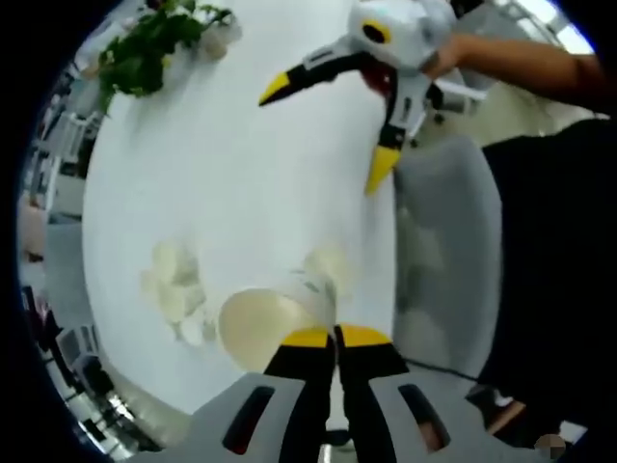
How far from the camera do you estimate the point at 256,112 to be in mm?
346

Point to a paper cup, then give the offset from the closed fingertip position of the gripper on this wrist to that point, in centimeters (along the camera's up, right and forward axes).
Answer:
(262, 323), offset (0.8, -3.1, -3.3)

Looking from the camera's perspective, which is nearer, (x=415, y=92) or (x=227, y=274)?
(x=415, y=92)

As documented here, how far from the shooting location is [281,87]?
0.170m

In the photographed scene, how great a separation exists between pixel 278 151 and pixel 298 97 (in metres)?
0.130

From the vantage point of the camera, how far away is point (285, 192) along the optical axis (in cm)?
34.7

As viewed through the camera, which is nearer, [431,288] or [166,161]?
[431,288]

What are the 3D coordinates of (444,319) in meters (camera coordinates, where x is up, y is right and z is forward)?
(-0.134, 0.188, 0.278)

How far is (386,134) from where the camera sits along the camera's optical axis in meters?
0.156

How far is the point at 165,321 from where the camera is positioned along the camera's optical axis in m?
0.272

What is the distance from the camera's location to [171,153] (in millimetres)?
349

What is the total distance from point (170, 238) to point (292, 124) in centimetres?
35.5

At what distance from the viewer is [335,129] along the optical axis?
344 mm

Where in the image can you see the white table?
[241, 193]

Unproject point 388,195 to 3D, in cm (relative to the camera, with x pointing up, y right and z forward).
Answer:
(7.4, 10.4, 34.5)

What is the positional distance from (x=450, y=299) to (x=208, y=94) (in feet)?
2.200

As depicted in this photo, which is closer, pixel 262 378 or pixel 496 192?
pixel 262 378

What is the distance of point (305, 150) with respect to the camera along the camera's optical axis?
13.61 inches

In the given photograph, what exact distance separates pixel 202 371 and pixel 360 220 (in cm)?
51.6
